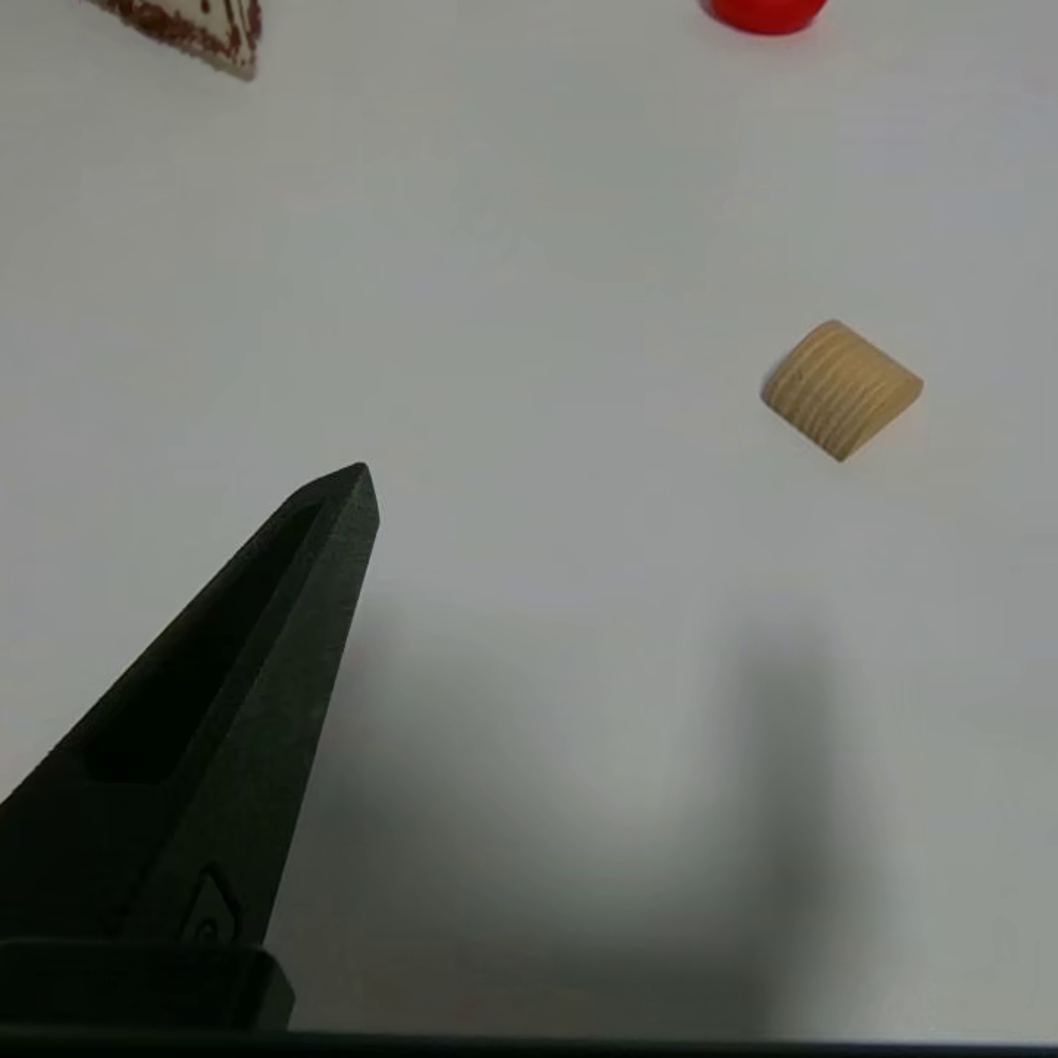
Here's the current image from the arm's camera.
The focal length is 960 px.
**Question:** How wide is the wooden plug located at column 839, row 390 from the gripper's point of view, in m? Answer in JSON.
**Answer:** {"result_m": 0.033}

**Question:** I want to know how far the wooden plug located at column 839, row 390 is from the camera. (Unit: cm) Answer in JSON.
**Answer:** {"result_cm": 25.7}

